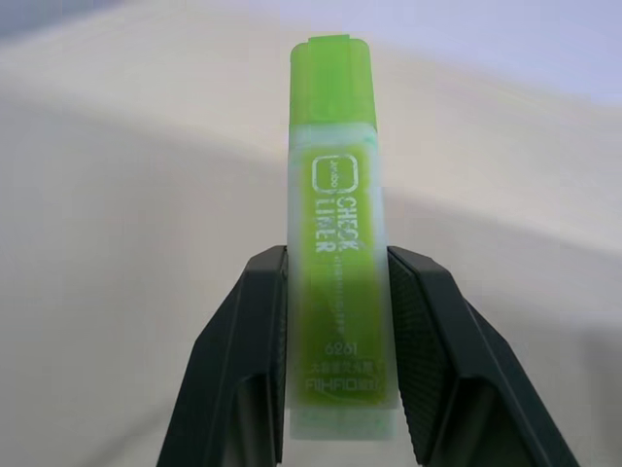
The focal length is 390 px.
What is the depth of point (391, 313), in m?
0.080
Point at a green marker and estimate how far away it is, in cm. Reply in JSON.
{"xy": [342, 379], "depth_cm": 7.8}
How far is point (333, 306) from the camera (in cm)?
8.1
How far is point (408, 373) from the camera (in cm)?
7.3
